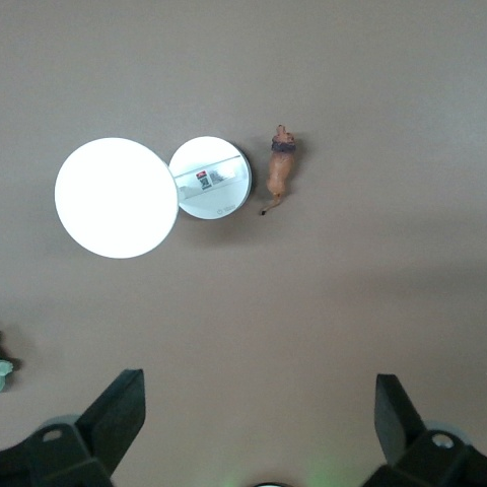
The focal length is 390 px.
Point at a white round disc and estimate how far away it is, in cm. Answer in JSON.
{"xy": [116, 197], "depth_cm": 38.1}
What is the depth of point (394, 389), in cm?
13.4
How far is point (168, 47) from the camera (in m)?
0.563
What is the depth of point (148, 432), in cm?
67.5
